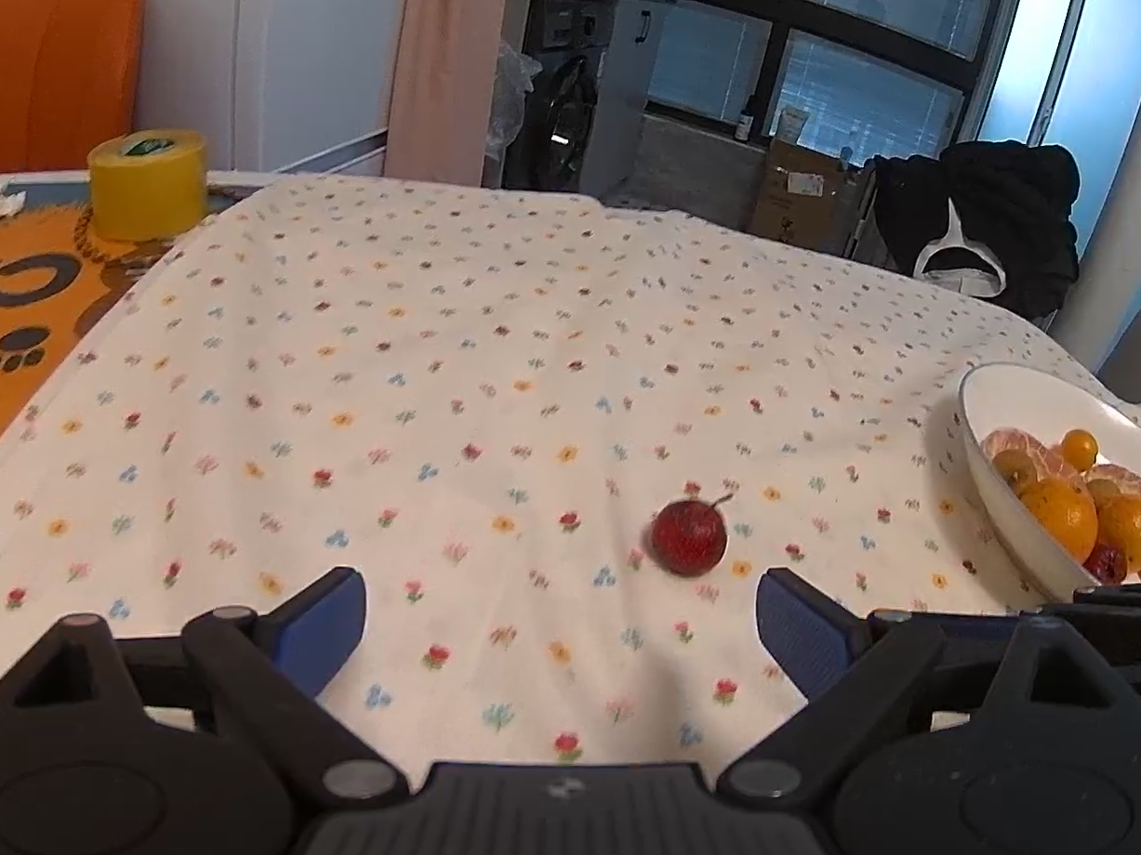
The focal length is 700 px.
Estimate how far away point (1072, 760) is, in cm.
5.1
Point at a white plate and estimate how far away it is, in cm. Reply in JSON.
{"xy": [1001, 393], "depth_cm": 32.4}
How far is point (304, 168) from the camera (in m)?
0.932
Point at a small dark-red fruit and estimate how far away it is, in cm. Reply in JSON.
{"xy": [686, 536], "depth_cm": 22.1}
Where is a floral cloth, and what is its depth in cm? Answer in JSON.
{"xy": [454, 393], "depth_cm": 28.0}
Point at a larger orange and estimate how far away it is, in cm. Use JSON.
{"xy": [1068, 515], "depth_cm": 23.1}
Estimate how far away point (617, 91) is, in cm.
220.6
